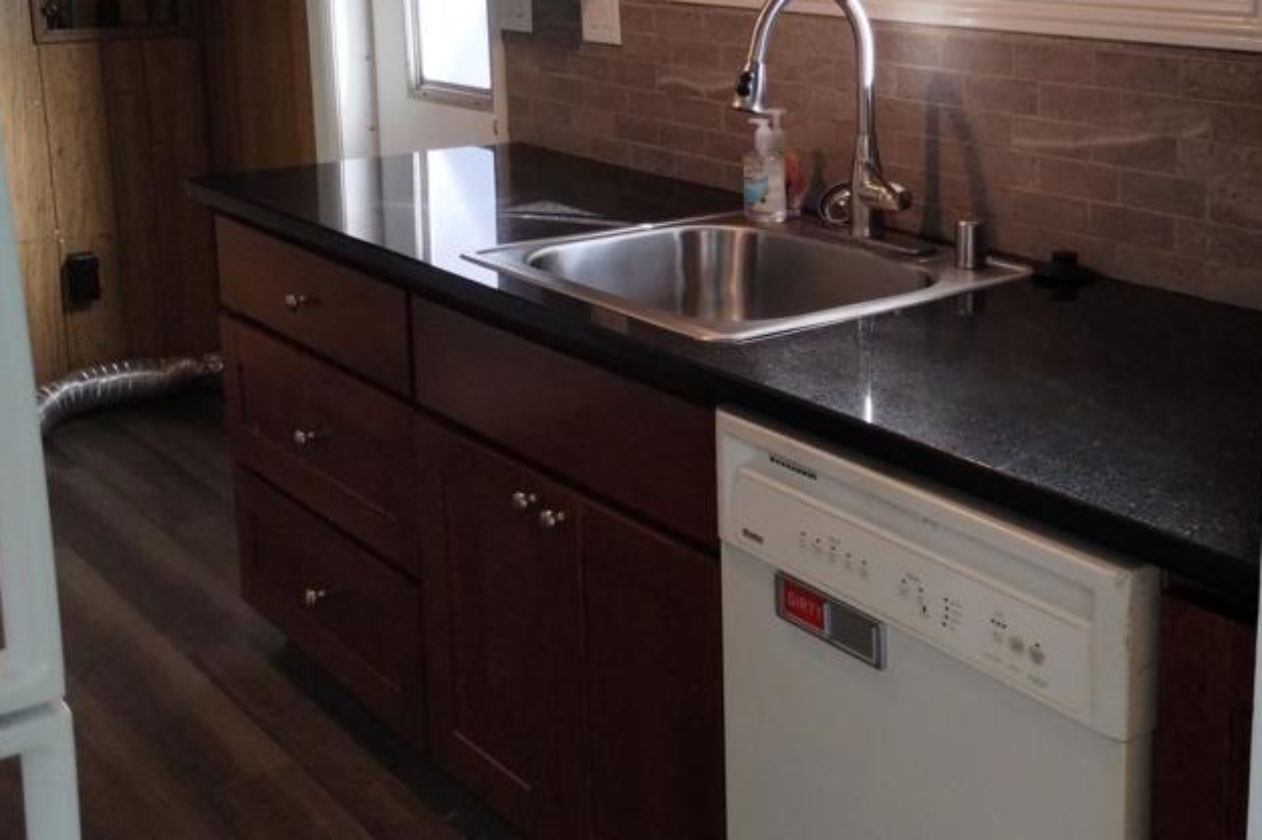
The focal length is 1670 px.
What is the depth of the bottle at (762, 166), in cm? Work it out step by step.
Edges: (766, 110), (766, 222)
Real size ≈ 18.0 cm
Size in the image = 222 - 110 = 112 px
Distance = focal length × real size / size in the image = 1670 × 18.0 / 112 = 268.4 cm
